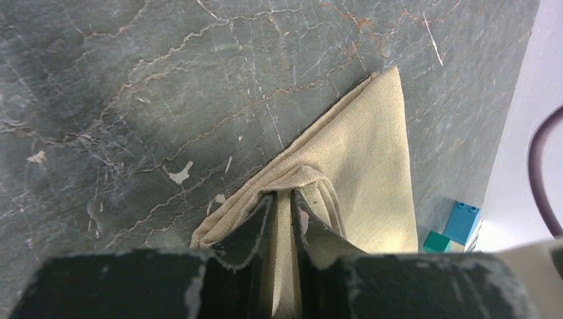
Depth of the cloth near x=344, y=163 from the viewer?
Answer:
18.3 centimetres
With respect to the gripper, is the cloth near x=344, y=163 located on the left or on the right?
Answer:
right
